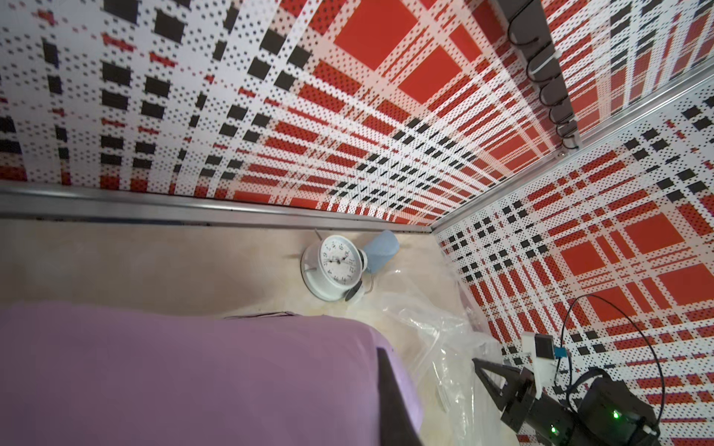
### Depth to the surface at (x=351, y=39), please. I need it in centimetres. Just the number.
27.5

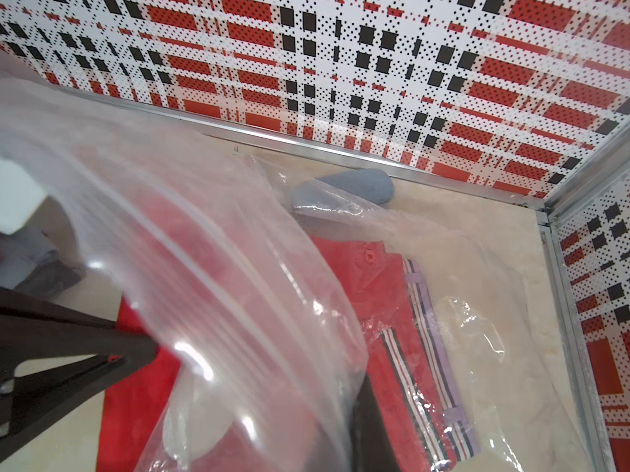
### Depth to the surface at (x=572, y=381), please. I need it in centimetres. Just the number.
35.6

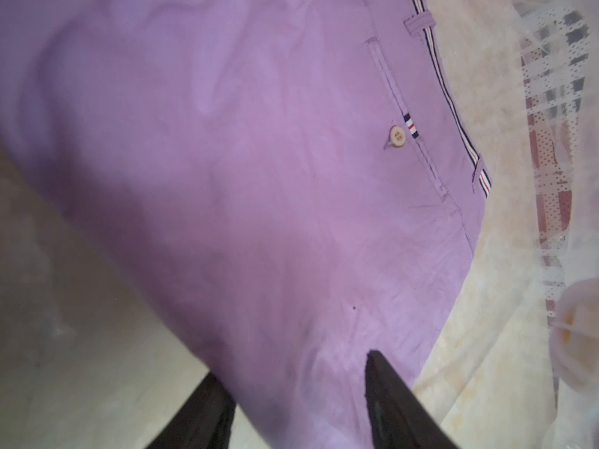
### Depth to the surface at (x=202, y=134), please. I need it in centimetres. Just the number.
11.0

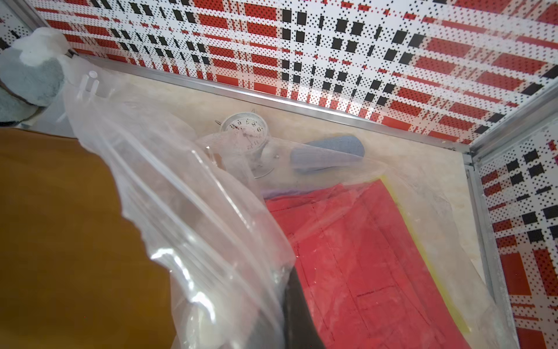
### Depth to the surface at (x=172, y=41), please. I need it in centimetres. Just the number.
49.8

